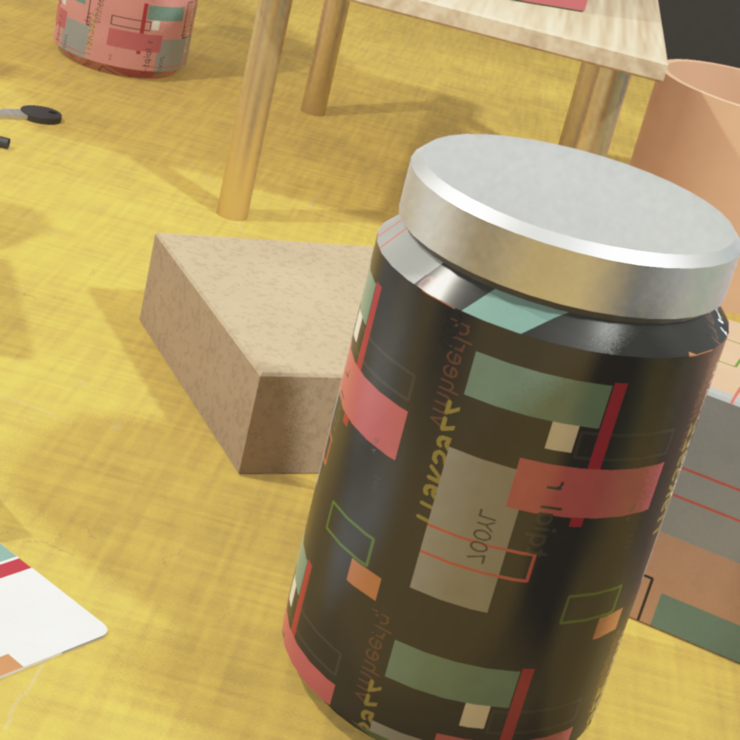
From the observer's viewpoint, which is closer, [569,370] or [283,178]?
[569,370]

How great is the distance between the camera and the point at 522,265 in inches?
11.98

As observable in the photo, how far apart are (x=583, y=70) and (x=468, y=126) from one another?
9.7 cm

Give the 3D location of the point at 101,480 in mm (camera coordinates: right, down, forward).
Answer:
(-74, 30, 431)

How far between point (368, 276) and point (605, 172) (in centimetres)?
5.9

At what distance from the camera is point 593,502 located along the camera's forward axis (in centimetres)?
32.2

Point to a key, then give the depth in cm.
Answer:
(33,115), 70.3 cm

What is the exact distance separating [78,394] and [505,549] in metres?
0.193

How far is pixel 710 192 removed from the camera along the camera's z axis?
26.16 inches

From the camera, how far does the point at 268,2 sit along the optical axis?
1.999 feet

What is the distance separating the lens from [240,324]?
46.6cm

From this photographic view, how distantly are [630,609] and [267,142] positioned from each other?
447mm

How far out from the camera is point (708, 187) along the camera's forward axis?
2.179 feet

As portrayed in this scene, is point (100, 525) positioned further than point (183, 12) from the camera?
No

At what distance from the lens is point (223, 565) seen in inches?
16.00

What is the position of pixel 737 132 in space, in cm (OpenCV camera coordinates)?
(15.3, -9.9, 65.3)

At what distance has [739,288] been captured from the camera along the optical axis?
0.679 meters

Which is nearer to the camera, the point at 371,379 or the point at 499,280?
the point at 499,280
